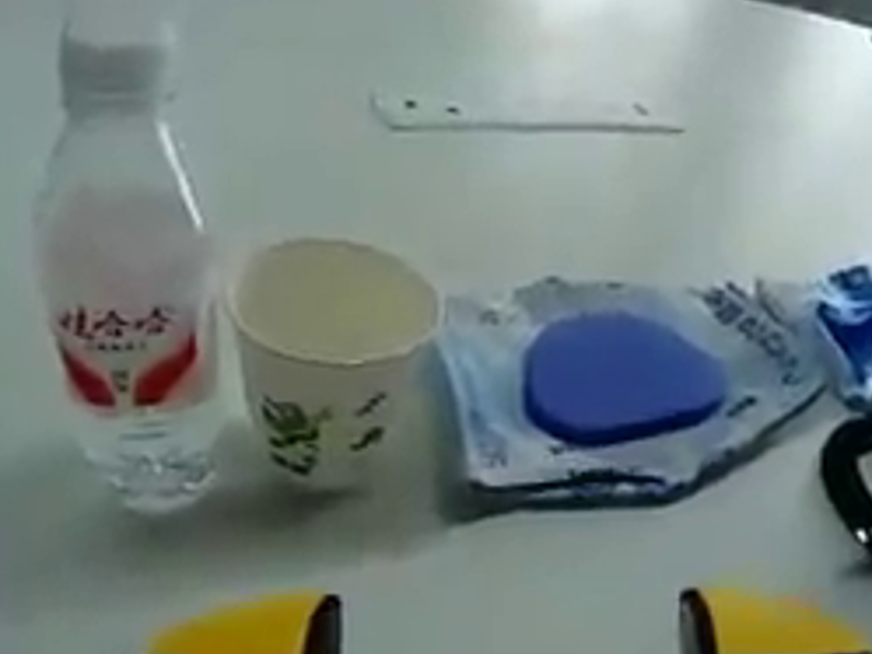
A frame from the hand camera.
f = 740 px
[request] Of the blue disc @ x=611, y=375 and the paper cup @ x=337, y=316, which sits deeper in the scene? Answer in a sentence.
[reply] Measured from the camera, the farther of the blue disc @ x=611, y=375 and the paper cup @ x=337, y=316 is the blue disc.
[request] Q: distance between the blue disc @ x=611, y=375 and the paper cup @ x=337, y=316? Answer in a sentence.
[reply] The paper cup @ x=337, y=316 lies at a distance from the blue disc @ x=611, y=375 of about 0.142 metres.
[request] would the paper cup @ x=337, y=316 be more than 0.037 metres across
(yes/no)
[reply] yes
